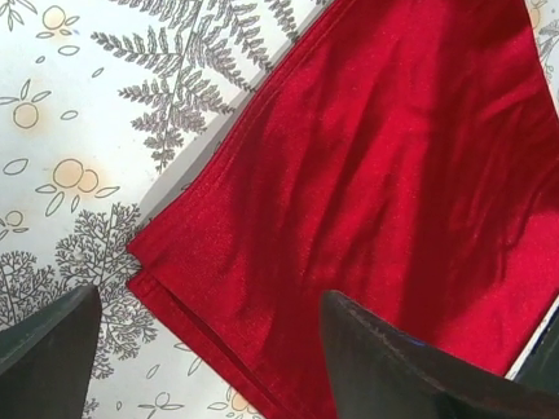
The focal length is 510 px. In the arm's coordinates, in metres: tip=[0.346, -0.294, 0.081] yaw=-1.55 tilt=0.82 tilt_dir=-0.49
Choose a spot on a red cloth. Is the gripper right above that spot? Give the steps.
Red cloth: pixel (396, 170)
Going straight down, the gripper lands at: (140, 260)
Gap right in the picture ≈ 0.132 m
Gap up in the picture ≈ 0.033 m
Picture right, in the arm's axes = (cos(yaw), sin(yaw)) = (cos(-1.55), sin(-1.55)) = (0.021, -1.000)
Picture up, in the arm's axes = (-sin(yaw), cos(yaw)) = (1.000, 0.021)
Move = gap right × picture right + gap up × picture up = 0.132 × (0.021, -1.000) + 0.033 × (1.000, 0.021) = (0.036, -0.131) m
New position = tip + move = (0.346, -0.294) + (0.036, -0.131) = (0.382, -0.425) m
Length of the move = √(0.036² + (-0.131)²) = 0.136 m
Lined up (within 0.02 m)? 0.136 ≥ 0.02, so no
